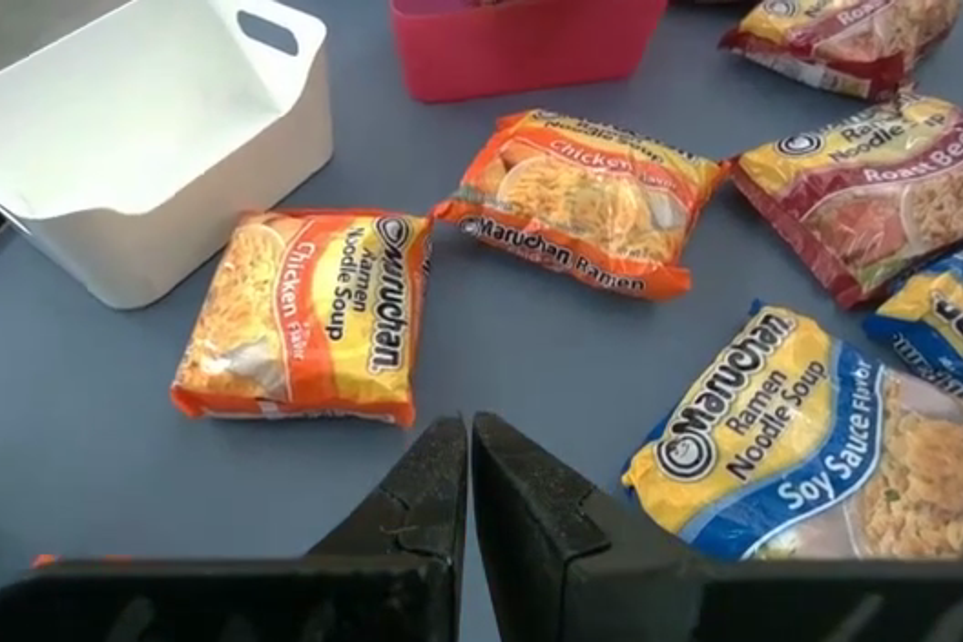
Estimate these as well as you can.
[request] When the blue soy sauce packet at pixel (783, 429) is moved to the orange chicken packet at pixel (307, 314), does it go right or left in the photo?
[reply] left
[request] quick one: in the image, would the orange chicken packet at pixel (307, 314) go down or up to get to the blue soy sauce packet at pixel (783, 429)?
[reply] down
